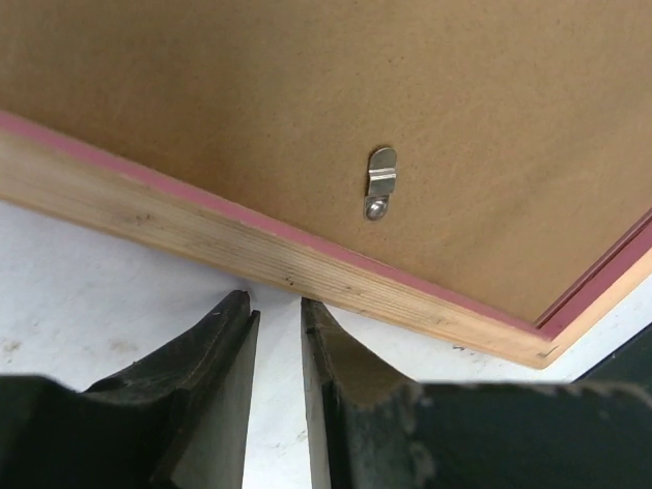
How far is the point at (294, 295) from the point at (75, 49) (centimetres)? 9.7 cm
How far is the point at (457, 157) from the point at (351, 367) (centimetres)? 8.3 cm
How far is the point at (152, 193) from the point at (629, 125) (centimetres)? 15.2 cm
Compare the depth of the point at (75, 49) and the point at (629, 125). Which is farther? the point at (629, 125)
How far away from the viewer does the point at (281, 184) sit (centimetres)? 12.6 cm
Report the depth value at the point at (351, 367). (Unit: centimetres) 8.4 cm
